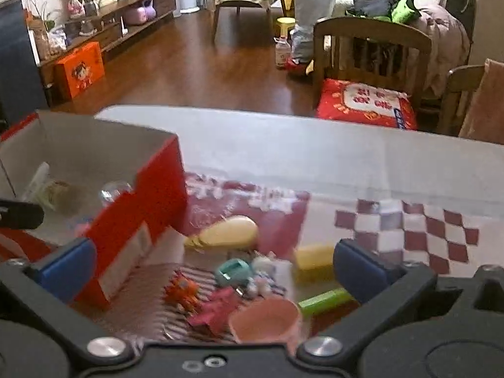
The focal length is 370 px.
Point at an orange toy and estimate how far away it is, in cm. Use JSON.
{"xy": [181, 292], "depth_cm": 37.3}
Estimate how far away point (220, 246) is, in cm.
41.9
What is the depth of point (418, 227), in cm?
41.0
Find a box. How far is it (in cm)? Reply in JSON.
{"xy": [80, 67], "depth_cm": 269.2}
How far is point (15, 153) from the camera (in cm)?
52.8
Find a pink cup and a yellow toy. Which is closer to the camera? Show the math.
Pink cup: pixel (271, 319), depth ≈ 33.4 cm
Yellow toy: pixel (238, 232), depth ≈ 43.4 cm
Depths: 33.4 < 43.4
Answer: pink cup
